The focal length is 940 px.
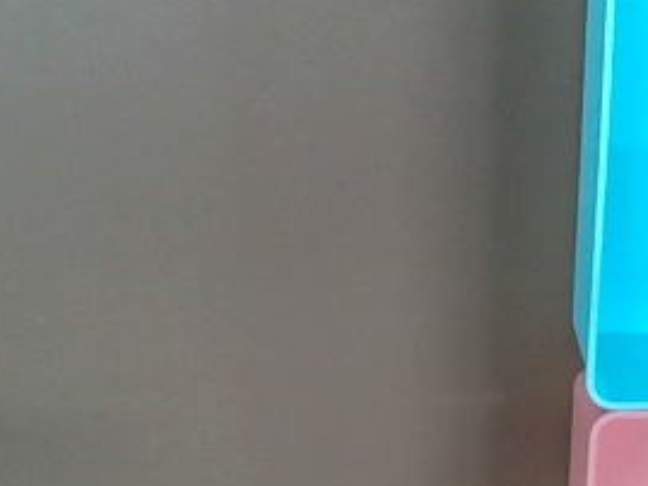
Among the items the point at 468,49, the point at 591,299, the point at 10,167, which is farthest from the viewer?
the point at 10,167

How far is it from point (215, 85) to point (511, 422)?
26.4cm

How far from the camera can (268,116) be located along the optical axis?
0.535 meters

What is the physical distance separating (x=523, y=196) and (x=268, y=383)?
18.9 cm

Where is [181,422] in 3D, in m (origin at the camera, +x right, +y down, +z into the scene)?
(-0.086, 0.110, 0.574)

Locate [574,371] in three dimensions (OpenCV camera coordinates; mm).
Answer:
(151, 78, 548)

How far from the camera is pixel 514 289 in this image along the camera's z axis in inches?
21.31

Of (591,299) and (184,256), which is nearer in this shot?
(591,299)

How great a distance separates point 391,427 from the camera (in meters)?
0.564

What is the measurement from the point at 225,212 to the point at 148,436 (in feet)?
0.487

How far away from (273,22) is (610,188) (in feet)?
0.695

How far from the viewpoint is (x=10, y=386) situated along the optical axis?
0.579 m

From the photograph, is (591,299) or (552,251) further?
(552,251)

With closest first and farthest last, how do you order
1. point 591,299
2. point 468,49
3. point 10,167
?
1. point 591,299
2. point 468,49
3. point 10,167

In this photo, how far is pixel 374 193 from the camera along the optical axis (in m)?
0.538

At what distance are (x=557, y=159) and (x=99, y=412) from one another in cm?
31.3

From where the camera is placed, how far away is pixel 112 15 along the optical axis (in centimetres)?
53.2

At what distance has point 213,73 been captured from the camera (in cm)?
53.3

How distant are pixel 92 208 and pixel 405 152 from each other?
7.20 inches

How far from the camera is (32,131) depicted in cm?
54.9

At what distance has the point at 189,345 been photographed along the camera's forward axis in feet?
1.853

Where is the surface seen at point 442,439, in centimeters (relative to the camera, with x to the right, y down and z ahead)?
(7.3, 12.1, 56.3)

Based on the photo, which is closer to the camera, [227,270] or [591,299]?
[591,299]
